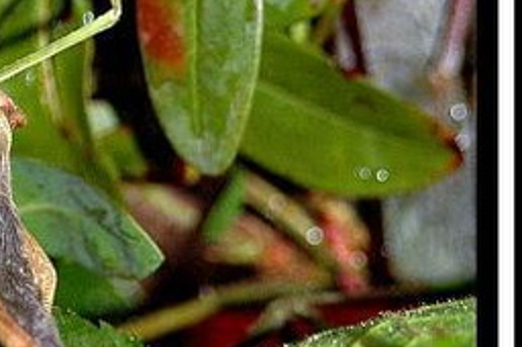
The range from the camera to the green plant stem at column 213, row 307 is 280 millimeters.
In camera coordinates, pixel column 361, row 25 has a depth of 284 millimeters.
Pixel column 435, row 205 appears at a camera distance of 282 millimeters.
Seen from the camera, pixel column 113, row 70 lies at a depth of 261 millimeters.
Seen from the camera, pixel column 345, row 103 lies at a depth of 250 millimeters.
